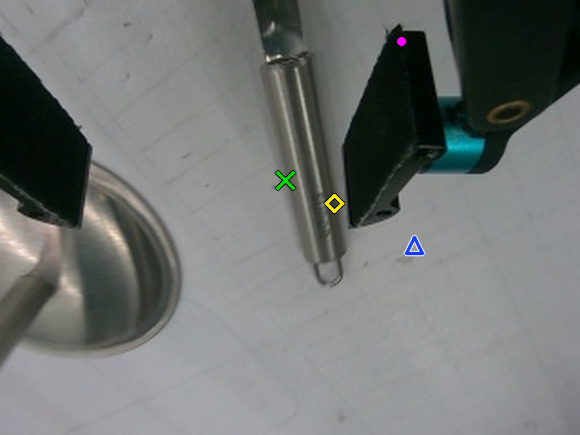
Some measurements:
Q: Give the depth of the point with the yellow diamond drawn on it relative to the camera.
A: 0.194 m
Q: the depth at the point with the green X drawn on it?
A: 0.192 m
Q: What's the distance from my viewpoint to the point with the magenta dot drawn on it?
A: 0.069 m
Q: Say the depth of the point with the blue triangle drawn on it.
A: 0.215 m
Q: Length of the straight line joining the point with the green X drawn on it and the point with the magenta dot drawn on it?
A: 0.125 m
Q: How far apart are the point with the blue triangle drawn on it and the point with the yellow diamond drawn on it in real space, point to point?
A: 0.053 m
